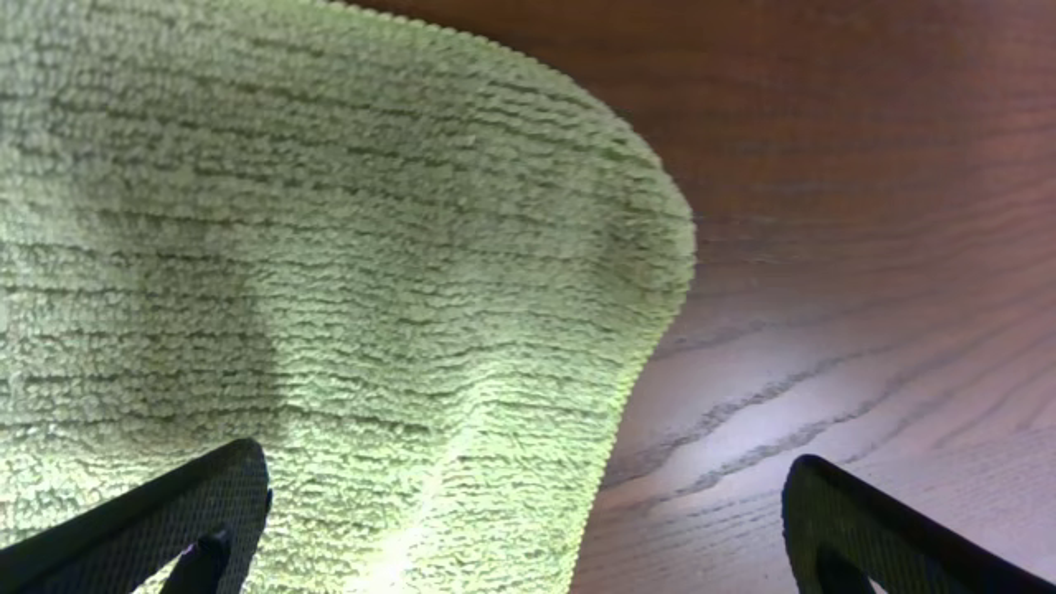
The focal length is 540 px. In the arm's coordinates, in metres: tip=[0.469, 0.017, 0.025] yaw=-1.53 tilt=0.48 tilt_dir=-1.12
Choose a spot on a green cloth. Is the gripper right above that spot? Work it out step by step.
Green cloth: pixel (347, 231)
Going straight down, the gripper lands at: (458, 409)
Offset right in the picture ~ -0.022 m
Offset up in the picture ~ 0.043 m
Picture right, in the arm's axes = (cos(yaw), sin(yaw)) = (cos(-1.53), sin(-1.53)) = (0.041, -0.999)
Picture up, in the arm's axes = (-sin(yaw), cos(yaw)) = (0.999, 0.041)
Move = offset right * picture right + offset up * picture up = -0.022 * (0.041, -0.999) + 0.043 * (0.999, 0.041) = (0.042, 0.024) m
Goal = tip + move = (0.469, 0.017) + (0.042, 0.024) = (0.511, 0.041) m
Length of the move = sqrt(0.042**2 + 0.024**2) = 0.048 m
Lined up (within 0.02 m)? 0.048 >= 0.02, so no
